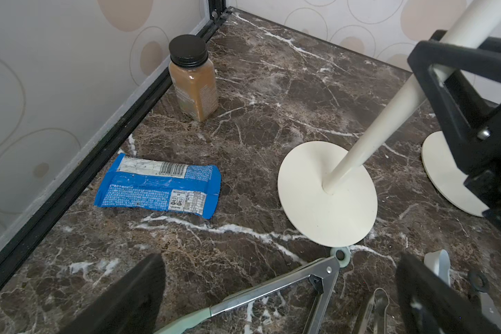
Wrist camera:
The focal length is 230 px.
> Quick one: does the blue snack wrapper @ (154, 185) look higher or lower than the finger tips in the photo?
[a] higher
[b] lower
[a] higher
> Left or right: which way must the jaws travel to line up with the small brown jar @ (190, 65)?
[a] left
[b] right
[a] left
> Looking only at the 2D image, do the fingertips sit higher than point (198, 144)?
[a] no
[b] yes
[a] no
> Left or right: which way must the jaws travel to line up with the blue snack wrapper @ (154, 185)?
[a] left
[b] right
[a] left
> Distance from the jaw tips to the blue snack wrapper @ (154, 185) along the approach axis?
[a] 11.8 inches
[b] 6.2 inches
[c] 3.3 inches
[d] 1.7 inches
[b] 6.2 inches
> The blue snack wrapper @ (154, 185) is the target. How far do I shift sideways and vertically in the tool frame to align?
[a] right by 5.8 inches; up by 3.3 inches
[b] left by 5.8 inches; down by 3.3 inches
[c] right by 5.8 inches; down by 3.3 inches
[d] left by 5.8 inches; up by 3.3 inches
[b] left by 5.8 inches; down by 3.3 inches
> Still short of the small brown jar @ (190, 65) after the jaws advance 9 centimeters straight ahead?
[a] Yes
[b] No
[a] Yes
